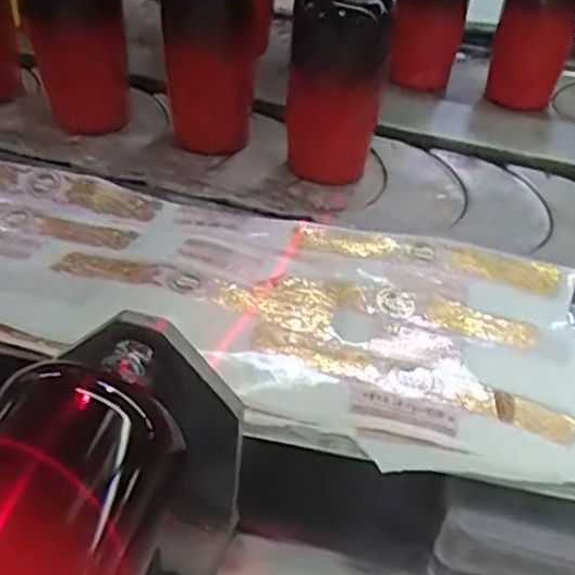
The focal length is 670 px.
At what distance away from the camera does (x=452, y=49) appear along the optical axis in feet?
2.490

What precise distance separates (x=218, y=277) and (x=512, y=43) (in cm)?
48.1

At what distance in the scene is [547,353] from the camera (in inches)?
16.67

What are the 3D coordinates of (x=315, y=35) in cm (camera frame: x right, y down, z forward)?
(2.3, -20.8, 55.2)

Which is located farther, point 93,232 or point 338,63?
point 338,63

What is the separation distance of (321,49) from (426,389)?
12.24 inches

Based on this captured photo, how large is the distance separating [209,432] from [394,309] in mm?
176

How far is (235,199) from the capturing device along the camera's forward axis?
1.818ft

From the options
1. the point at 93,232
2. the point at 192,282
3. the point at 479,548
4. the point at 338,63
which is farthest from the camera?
the point at 338,63

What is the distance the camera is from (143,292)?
1.356 ft

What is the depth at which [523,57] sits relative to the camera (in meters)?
0.709

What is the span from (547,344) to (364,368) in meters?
0.124

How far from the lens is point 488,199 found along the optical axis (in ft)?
1.997

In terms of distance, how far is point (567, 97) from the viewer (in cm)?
78.7

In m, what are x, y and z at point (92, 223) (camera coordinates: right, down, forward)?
(-0.141, -0.046, 0.486)

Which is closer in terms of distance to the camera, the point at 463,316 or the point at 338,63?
the point at 463,316

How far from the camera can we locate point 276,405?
350 millimetres

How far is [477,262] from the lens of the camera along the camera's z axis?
480mm

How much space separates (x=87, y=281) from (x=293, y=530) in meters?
0.195

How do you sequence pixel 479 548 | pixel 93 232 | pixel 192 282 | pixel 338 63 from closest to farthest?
pixel 479 548 < pixel 192 282 < pixel 93 232 < pixel 338 63

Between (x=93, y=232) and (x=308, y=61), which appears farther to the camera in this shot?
(x=308, y=61)

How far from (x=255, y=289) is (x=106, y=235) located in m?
0.122

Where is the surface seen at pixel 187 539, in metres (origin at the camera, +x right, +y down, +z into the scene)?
(-0.050, 0.126, 0.337)
